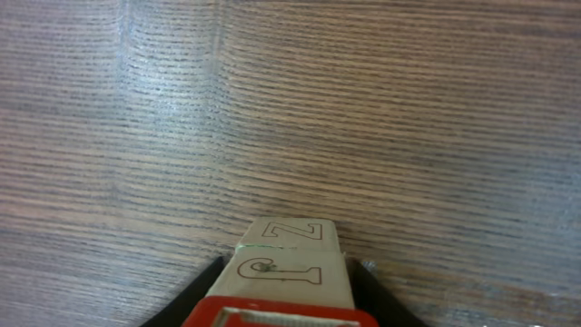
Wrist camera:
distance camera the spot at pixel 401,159 about 0.109 m
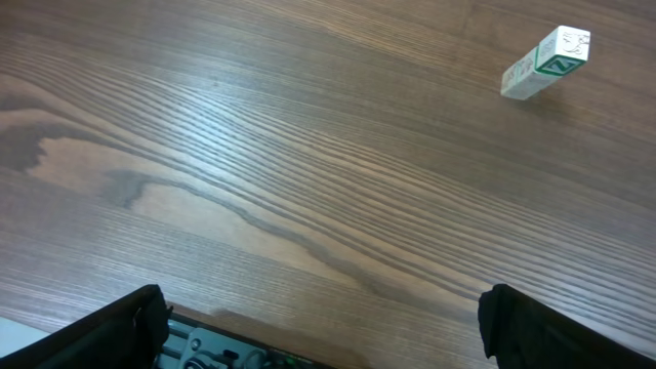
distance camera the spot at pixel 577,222 about 0.371 m
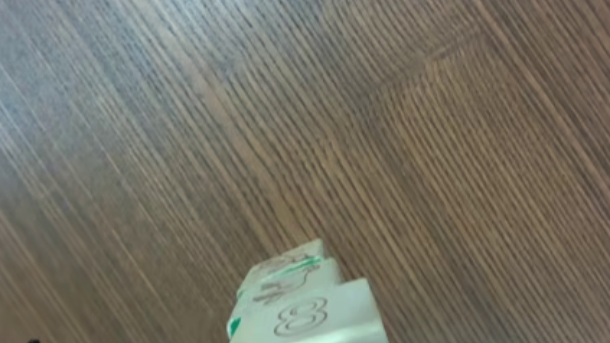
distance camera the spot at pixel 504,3 about 0.165 m
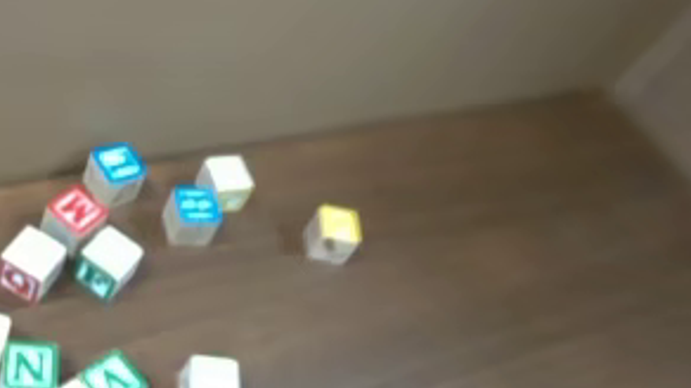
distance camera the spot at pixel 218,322 about 0.511 m
